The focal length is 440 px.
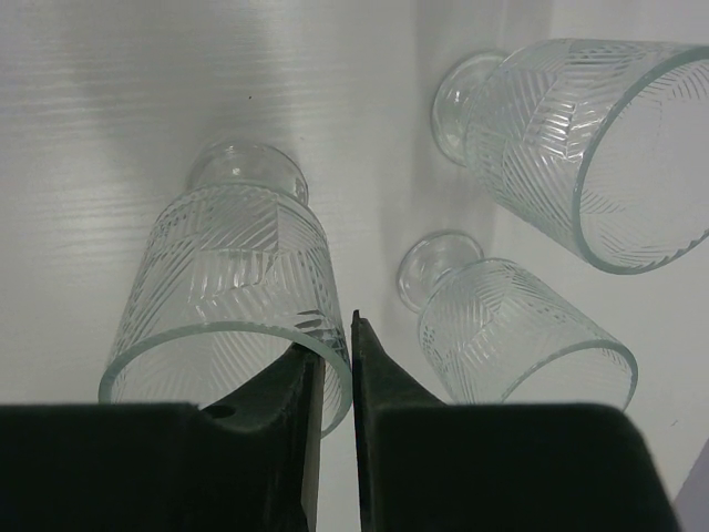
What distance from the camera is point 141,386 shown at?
0.405 ft

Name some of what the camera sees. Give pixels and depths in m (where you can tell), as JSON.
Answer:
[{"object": "white table", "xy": [111, 89], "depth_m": 0.177}, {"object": "wine glass", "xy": [238, 277]}]

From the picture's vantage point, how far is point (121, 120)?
0.183 m

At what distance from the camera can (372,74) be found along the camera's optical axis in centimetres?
20.0

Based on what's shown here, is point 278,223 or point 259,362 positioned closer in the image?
point 278,223

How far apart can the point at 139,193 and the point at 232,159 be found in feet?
0.148

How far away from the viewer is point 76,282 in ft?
0.689

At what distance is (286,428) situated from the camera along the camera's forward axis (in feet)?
0.227

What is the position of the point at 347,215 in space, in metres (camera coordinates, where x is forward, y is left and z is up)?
(0.231, 0.005, 0.028)

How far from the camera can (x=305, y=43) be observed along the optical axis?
0.613 feet

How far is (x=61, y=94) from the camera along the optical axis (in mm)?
173

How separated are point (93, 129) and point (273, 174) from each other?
7.7 cm

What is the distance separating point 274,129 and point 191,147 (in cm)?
3.8

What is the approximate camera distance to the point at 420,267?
0.835 feet

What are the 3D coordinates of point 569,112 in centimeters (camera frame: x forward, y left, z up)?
(12.3, -6.1, 4.4)

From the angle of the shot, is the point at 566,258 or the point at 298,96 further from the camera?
the point at 566,258

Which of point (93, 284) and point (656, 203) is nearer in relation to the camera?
point (656, 203)

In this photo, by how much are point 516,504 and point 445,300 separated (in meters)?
0.176
